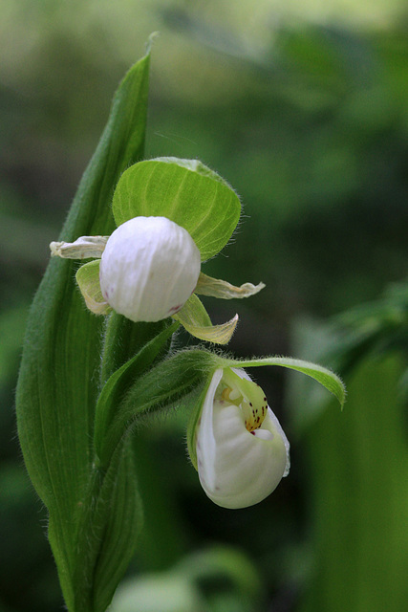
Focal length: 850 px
> Of the green sepal at (180, 200) and the upper leaf blade at (74, 338), which one is farther from the camera? Use a full sentence.
Between the upper leaf blade at (74, 338) and the green sepal at (180, 200), the one lying at greater depth is the upper leaf blade.
> How long do you think the green sepal at (180, 200) is? Use a full sentence.
The physical length of the green sepal at (180, 200) comes to roughly 1.7 centimetres.
